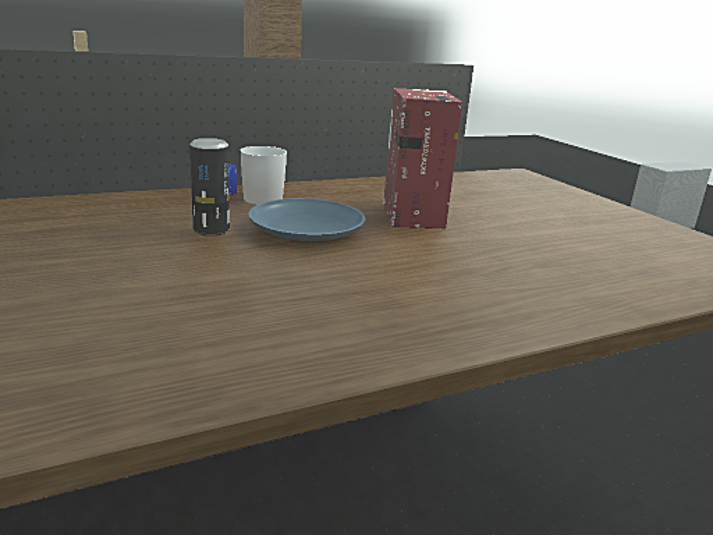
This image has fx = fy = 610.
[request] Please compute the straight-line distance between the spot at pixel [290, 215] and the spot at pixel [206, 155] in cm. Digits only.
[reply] 19.2
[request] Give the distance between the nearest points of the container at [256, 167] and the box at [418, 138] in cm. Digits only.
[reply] 17.6
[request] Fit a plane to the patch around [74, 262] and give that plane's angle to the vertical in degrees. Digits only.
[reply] 90
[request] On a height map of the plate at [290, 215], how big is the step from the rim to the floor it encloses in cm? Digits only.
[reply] 1.9
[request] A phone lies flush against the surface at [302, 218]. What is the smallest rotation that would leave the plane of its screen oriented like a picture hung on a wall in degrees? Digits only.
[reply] 88
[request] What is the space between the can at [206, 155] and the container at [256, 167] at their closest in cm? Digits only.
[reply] 12.2
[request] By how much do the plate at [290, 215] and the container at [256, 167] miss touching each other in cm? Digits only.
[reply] 4.6
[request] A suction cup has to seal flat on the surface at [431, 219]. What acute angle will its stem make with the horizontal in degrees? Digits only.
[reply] 0
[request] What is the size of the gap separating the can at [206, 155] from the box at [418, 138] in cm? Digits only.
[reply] 25.7
